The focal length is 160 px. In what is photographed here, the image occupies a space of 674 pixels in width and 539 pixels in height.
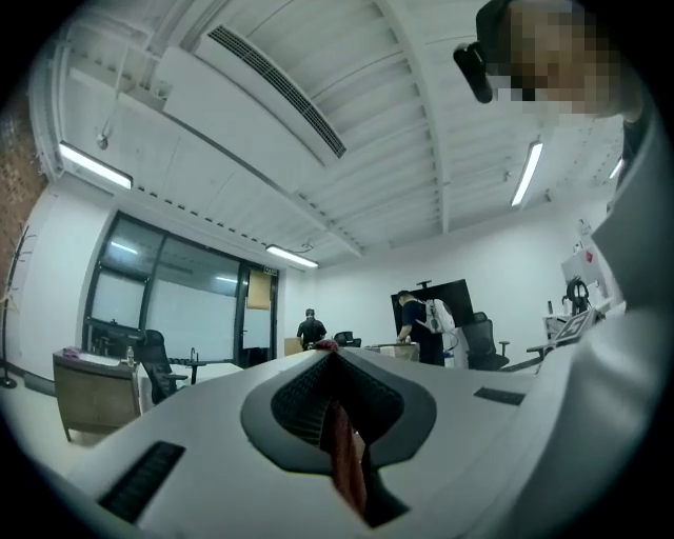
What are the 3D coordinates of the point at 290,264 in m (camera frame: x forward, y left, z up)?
(4.122, 1.219, 0.077)

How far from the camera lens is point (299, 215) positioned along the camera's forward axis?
257.2 cm

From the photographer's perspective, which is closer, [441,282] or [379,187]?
[379,187]

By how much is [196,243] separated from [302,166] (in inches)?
106.95

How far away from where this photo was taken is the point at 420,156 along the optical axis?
159.4cm

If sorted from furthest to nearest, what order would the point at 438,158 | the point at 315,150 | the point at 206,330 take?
1. the point at 206,330
2. the point at 438,158
3. the point at 315,150

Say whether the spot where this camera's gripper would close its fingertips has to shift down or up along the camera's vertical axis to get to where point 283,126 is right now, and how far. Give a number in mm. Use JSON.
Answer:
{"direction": "up", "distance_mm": 1134}

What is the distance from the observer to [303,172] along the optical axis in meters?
1.384

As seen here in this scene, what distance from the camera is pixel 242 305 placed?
10.043ft

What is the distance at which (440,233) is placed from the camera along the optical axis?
3052 millimetres

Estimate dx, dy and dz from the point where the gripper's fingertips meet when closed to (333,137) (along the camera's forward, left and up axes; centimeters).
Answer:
(101.7, 3.1, 116.1)

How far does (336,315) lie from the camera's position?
379.8 cm

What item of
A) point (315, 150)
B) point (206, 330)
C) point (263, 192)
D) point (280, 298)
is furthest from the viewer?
point (280, 298)

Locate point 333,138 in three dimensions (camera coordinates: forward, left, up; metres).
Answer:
(1.131, 0.024, 1.099)

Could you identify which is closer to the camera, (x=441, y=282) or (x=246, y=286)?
(x=441, y=282)

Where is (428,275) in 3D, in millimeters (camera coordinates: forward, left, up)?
(3008, -1894, -158)

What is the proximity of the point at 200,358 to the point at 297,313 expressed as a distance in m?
2.310

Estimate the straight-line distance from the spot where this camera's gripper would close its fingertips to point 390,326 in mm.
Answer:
3403

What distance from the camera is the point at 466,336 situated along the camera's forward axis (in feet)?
6.644

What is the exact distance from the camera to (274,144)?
42.01 inches

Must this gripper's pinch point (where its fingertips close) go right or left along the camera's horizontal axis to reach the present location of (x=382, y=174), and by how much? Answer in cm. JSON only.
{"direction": "right", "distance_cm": 60.9}

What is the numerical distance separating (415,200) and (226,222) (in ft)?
10.920

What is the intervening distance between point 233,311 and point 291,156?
3067 mm

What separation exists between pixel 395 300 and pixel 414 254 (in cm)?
124.9

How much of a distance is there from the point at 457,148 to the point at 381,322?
3.236 meters

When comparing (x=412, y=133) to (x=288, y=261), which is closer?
(x=412, y=133)

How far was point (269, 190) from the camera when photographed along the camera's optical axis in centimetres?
173.6
